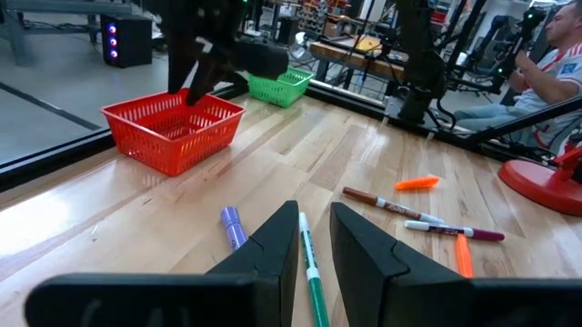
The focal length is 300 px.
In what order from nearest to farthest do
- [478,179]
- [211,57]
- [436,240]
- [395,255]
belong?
1. [395,255]
2. [211,57]
3. [436,240]
4. [478,179]

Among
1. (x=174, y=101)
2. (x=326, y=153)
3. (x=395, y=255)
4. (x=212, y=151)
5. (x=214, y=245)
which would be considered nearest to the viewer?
(x=395, y=255)

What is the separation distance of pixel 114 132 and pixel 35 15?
437.7 centimetres

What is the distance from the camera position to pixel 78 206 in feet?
0.92

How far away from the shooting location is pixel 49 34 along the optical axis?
3698 millimetres

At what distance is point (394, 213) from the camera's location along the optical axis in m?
0.39

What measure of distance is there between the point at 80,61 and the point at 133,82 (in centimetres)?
74.5

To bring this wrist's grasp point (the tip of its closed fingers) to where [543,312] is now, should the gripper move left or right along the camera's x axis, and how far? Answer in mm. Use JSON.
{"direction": "right", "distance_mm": 21}

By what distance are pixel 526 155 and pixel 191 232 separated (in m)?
0.78

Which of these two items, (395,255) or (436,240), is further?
(436,240)

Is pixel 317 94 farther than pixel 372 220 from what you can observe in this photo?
Yes

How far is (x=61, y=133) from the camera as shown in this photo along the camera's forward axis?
1.98 metres

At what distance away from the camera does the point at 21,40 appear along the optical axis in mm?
2845

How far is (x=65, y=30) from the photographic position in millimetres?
3328

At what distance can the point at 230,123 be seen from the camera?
414mm

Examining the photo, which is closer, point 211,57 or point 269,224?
point 269,224

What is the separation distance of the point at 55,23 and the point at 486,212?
470.0 cm

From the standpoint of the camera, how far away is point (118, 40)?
126.80 inches

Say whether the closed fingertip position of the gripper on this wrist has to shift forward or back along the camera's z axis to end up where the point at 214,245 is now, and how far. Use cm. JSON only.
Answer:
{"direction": "forward", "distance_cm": 16.5}

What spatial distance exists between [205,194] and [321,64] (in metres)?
1.89

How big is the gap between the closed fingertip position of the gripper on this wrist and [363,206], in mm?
292

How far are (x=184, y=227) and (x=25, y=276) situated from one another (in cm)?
11.8

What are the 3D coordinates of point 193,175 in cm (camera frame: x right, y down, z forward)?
(-12.3, 1.1, 36.3)

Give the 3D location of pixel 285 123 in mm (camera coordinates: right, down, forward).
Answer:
(-16, -86, 583)

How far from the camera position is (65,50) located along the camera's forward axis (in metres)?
3.39

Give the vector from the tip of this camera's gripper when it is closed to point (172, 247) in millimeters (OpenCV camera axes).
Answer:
(-119, 54, 154)

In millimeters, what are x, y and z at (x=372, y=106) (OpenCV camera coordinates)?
(209, -158, 775)
